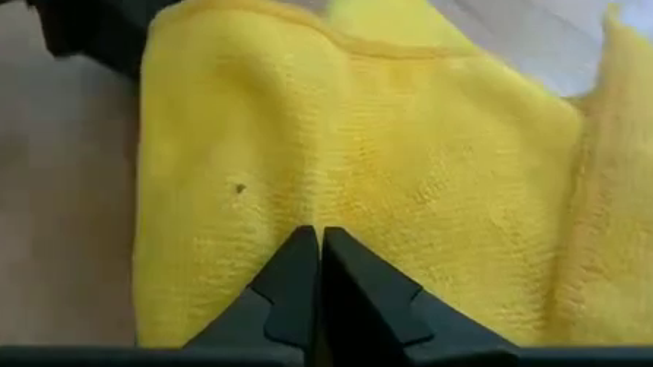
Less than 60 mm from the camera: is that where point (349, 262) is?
No.
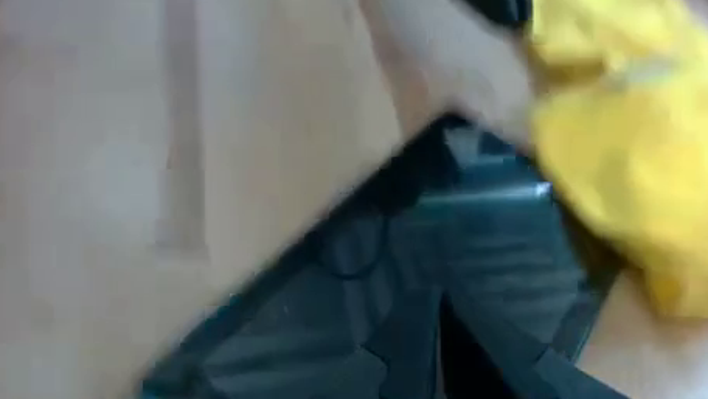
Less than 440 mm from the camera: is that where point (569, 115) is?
Yes.
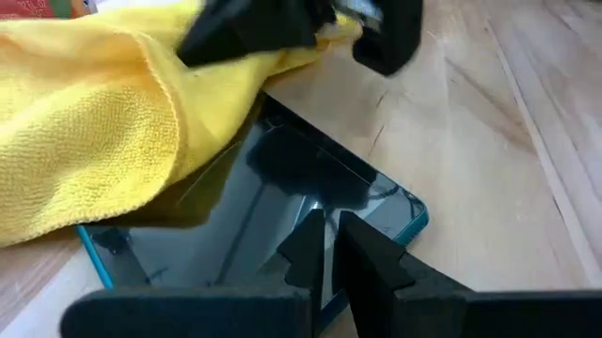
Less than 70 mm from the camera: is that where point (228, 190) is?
No.
